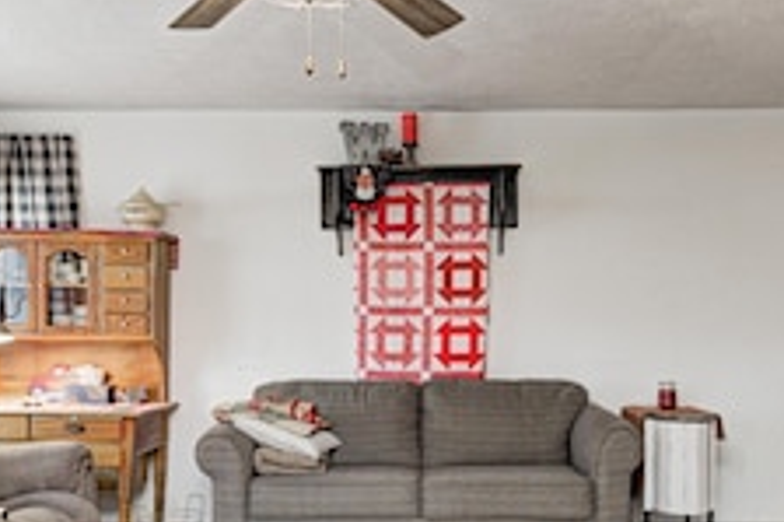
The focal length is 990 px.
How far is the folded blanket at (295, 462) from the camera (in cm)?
452.3
